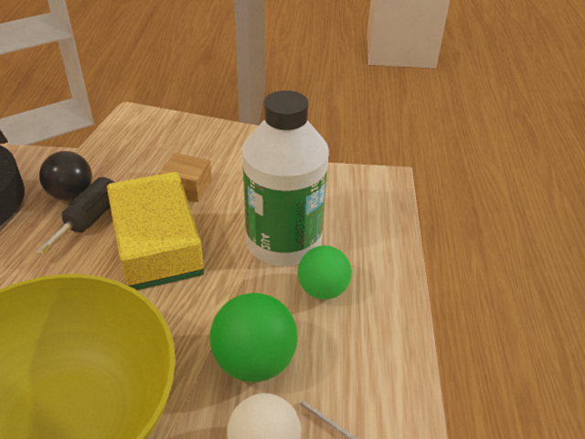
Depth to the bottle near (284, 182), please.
42.1 centimeters
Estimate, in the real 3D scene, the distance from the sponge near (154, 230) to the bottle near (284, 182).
10.7 centimeters
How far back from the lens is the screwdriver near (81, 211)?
48.7 centimeters
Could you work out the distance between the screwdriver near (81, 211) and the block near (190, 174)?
9.4 centimeters
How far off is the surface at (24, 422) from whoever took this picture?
37.1 centimeters
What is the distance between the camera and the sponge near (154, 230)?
45.1 centimeters
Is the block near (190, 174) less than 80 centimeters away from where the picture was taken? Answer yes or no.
yes
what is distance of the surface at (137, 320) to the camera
39.4 centimeters
